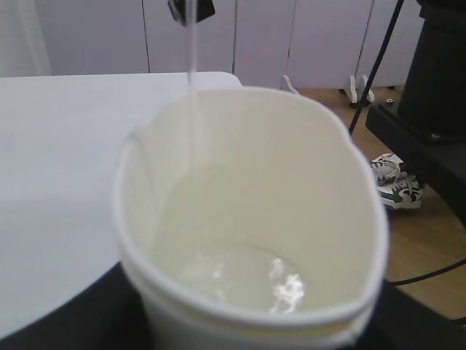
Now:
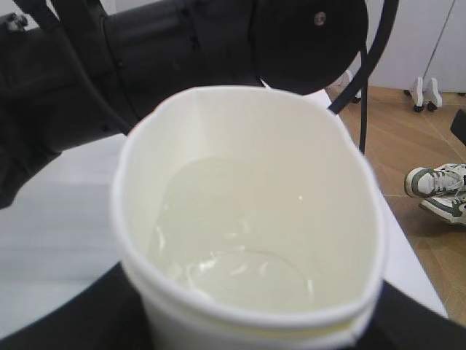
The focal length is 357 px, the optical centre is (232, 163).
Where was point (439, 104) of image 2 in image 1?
[372, 99]
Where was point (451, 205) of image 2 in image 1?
[391, 192]
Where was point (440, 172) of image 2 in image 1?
[378, 162]
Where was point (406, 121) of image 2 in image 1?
[344, 118]
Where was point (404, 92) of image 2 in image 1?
[339, 91]
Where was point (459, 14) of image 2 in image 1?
[379, 14]
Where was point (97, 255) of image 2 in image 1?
[18, 298]
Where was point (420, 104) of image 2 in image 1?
[355, 101]
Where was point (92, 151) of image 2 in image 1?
[11, 187]
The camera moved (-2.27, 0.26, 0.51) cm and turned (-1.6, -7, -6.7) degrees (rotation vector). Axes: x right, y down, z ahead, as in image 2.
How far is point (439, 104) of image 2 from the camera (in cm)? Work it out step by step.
Same point in image 1: (372, 99)
Lens distortion: small
With the camera's turn undone = (372, 99) rotated by (1.6, 7, 6.7) degrees = (434, 105)
Disparity in x = 434 − 439 = -5 px, too small to triangulate
Estimated depth ≈ 197.8 cm
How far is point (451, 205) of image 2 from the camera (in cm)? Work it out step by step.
Same point in image 1: (391, 192)
Lens distortion: small
With the camera's turn undone = (391, 192) rotated by (1.6, 7, 6.7) degrees = (442, 206)
Disparity in x = 442 − 451 = -9 px, too small to triangulate
Estimated depth ≈ 119.7 cm
